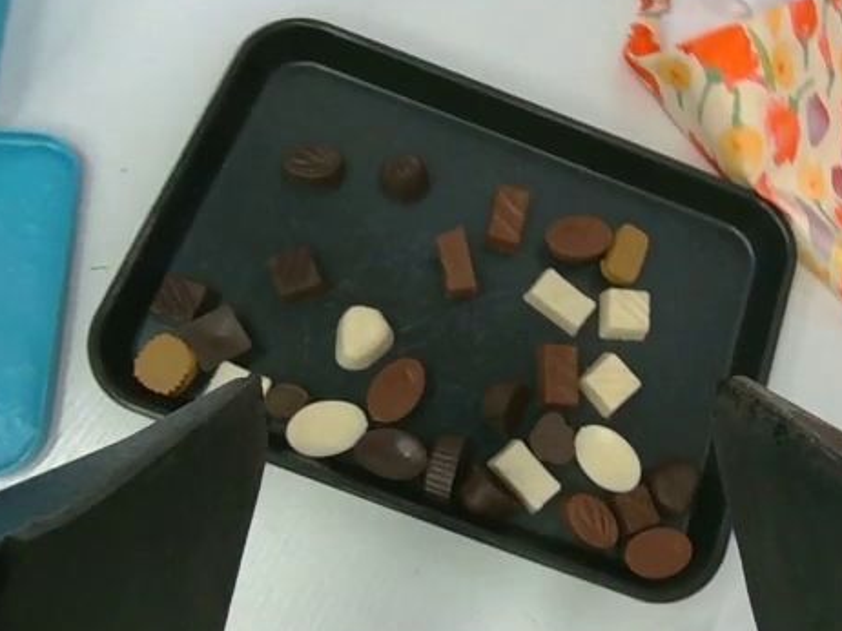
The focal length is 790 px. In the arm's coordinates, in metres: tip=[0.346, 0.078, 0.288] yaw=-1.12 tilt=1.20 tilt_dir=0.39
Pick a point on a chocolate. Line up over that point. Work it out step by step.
Chocolate: at (394, 393)
Where the gripper would land: (415, 496)
Gap right in the picture ≈ -0.013 m
Gap up in the picture ≈ 0.052 m
Picture right, in the arm's axes = (cos(yaw), sin(yaw)) = (cos(-1.12), sin(-1.12)) = (0.436, -0.900)
Picture up, in the arm's axes = (-sin(yaw), cos(yaw)) = (0.900, 0.436)
Move = gap right * picture right + gap up * picture up = -0.013 * (0.436, -0.900) + 0.052 * (0.900, 0.436) = (0.041, 0.034) m
Target = tip + move = (0.346, 0.078) + (0.041, 0.034) = (0.387, 0.112) m
Distance to move = sqrt(0.041^2 + 0.034^2) = 0.053 m
Lined up to begin with (within 0.02 m)? 0.053 >= 0.02, so no
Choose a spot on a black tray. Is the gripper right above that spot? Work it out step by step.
Black tray: at (319, 86)
Where the gripper would land: (415, 496)
Gap right in the picture ≈ -0.064 m
Gap up in the picture ≈ 0.237 m
Picture right, in the arm's axes = (cos(yaw), sin(yaw)) = (cos(-1.12), sin(-1.12)) = (0.436, -0.900)
Picture up, in the arm's axes = (-sin(yaw), cos(yaw)) = (0.900, 0.436)
Move = gap right * picture right + gap up * picture up = -0.064 * (0.436, -0.900) + 0.237 * (0.900, 0.436) = (0.185, 0.161) m
Target = tip + move = (0.346, 0.078) + (0.185, 0.161) = (0.531, 0.239) m
Distance to move = sqrt(0.185^2 + 0.161^2) = 0.245 m
Lined up (within 0.02 m)? 0.245 >= 0.02, so no
